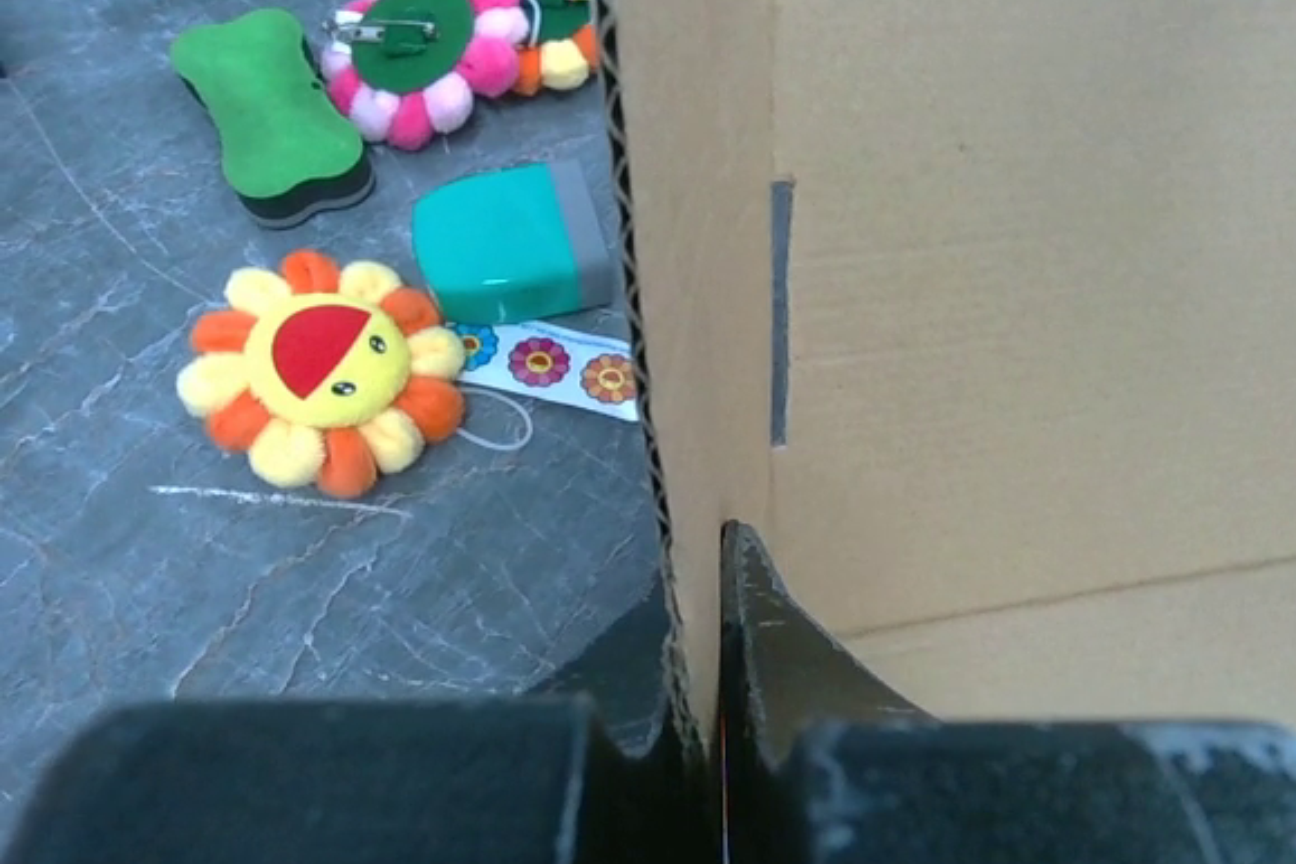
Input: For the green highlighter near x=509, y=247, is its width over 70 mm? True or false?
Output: False.
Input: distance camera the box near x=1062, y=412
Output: The box near x=1062, y=412 sits about 207 mm away.
